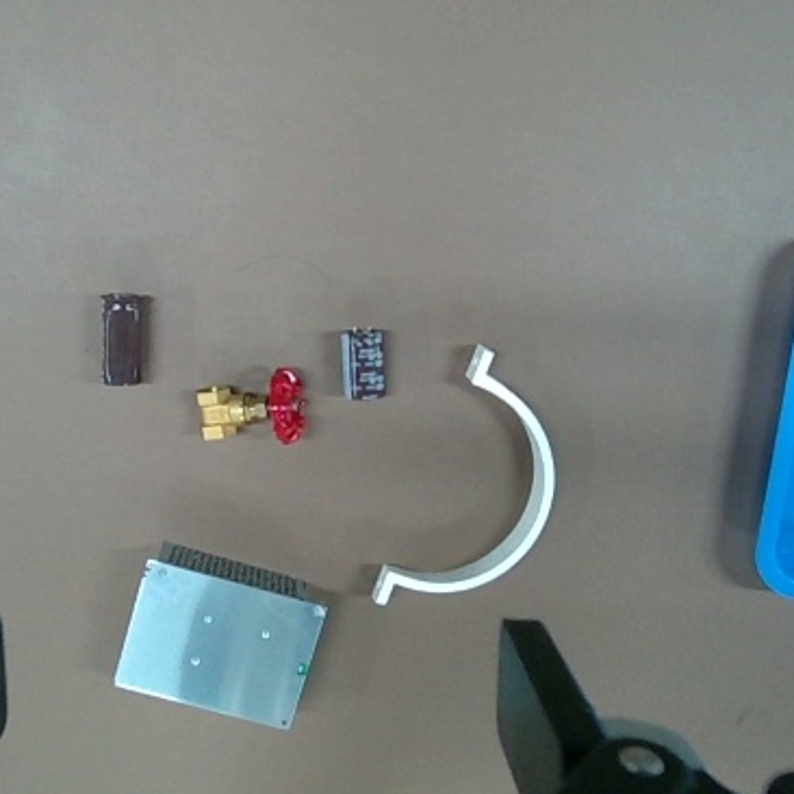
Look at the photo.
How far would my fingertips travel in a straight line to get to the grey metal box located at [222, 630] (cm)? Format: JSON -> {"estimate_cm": 44.6}
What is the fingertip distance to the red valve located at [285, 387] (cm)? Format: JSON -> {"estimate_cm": 40.4}
